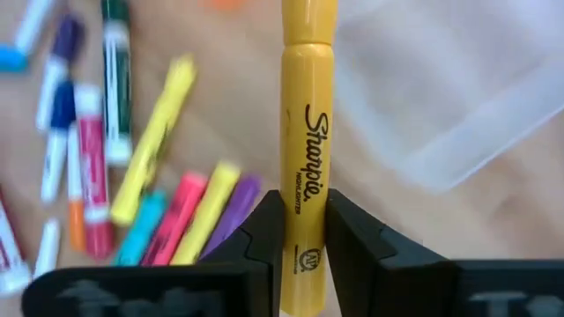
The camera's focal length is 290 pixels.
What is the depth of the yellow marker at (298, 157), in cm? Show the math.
Actual size ≈ 1.6 cm
Opposite edges: (280, 157), (329, 158)
Size in pixels = √((329 - 280)² + (158 - 157)²) = 49 px
Depth = focal length × actual size / size in pixels = 290 × 1.6 / 49 = 9.5 cm
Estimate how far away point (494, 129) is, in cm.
22.3
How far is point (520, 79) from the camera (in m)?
0.222
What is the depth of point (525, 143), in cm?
22.4
